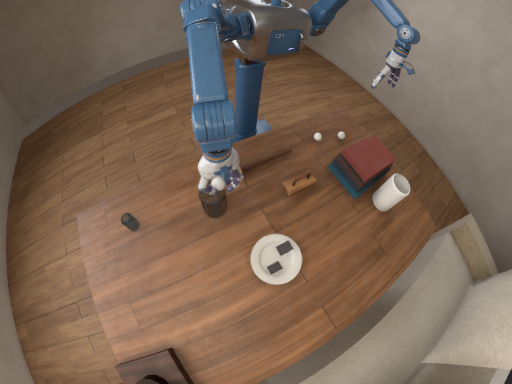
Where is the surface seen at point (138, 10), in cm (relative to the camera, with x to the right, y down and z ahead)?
(-166.2, -256.7, 183.4)

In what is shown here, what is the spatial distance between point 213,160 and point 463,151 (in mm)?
2859

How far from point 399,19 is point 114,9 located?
3.318 meters

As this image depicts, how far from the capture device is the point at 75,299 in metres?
1.055

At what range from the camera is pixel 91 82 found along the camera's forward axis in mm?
2294

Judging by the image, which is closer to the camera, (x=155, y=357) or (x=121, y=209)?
(x=155, y=357)

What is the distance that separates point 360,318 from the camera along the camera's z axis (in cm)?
107.8

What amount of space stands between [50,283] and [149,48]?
11.010ft

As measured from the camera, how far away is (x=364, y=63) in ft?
7.775

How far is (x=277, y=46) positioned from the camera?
0.716m

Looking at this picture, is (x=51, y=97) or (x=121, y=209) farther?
(x=51, y=97)

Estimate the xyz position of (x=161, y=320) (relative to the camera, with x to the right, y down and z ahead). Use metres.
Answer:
(-0.300, 0.408, 0.532)

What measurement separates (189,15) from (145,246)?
2.273 feet

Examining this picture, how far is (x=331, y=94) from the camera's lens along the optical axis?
2383 mm

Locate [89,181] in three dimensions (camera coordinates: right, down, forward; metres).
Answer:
(-1.572, -0.099, 1.544)

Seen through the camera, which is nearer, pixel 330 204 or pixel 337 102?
pixel 330 204

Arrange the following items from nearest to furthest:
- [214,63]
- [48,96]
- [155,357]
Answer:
[214,63]
[155,357]
[48,96]

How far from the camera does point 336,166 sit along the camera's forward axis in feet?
2.697

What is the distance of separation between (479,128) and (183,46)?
14.158 feet

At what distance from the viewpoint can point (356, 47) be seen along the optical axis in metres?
2.324

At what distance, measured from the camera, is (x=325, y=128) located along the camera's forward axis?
0.975 metres

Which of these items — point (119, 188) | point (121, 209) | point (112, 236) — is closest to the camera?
point (112, 236)

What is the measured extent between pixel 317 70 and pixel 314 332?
318.6 centimetres
